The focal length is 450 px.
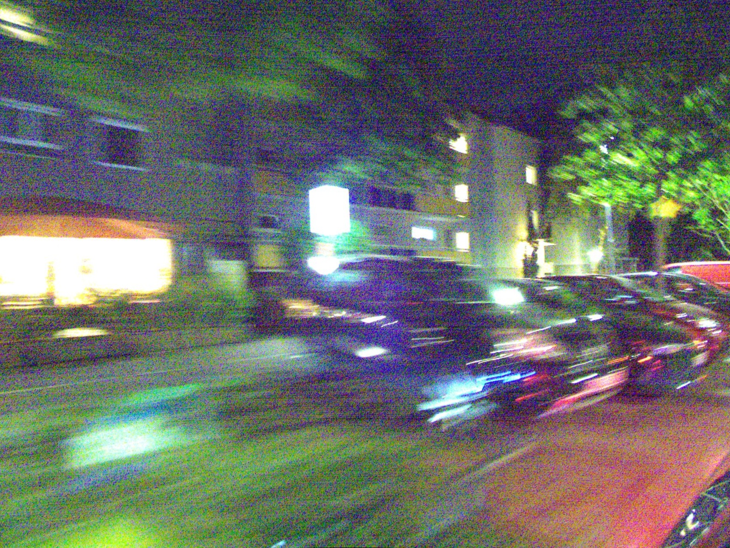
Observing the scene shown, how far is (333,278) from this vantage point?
6.26m

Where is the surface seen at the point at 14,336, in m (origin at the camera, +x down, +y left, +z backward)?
(1.02, 5.91, -7.48)

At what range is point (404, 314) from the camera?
483cm

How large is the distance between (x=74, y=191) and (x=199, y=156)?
35.7 ft

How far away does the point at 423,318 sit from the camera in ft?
15.1

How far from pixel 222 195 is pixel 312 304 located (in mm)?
10182

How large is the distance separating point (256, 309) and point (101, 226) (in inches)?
205

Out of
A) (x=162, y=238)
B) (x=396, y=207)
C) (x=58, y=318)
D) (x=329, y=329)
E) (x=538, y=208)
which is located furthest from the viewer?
(x=538, y=208)

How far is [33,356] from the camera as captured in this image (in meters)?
7.51

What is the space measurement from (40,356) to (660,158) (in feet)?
43.3

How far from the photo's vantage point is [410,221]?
24.6m

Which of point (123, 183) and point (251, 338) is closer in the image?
point (251, 338)

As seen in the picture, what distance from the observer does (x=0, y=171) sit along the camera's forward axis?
36.2 ft

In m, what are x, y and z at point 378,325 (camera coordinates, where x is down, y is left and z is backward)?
(0.55, -0.15, -5.03)

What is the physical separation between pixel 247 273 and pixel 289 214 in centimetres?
461

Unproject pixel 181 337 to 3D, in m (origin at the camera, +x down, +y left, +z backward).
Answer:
(1.24, 3.74, -9.15)

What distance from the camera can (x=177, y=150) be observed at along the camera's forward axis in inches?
130

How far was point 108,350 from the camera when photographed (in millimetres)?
8243

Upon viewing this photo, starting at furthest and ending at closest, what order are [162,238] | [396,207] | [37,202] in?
1. [396,207]
2. [162,238]
3. [37,202]

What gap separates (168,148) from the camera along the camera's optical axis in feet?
10.7

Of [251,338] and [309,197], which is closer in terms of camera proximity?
[251,338]

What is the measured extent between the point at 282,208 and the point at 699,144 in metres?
14.2

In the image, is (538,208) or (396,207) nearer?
(396,207)
